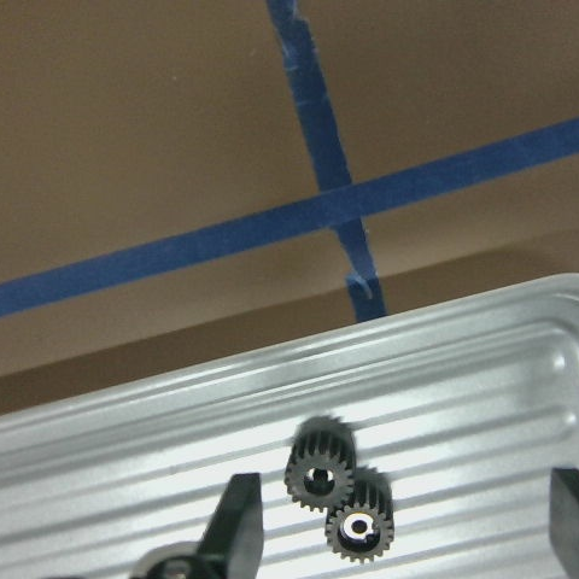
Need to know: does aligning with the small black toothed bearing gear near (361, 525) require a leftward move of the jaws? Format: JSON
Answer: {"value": true}
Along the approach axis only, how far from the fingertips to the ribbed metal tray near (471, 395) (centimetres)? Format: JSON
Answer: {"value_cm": 1.9}
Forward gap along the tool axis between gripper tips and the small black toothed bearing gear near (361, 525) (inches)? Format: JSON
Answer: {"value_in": 0.5}
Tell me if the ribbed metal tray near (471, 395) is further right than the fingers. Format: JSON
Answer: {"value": true}
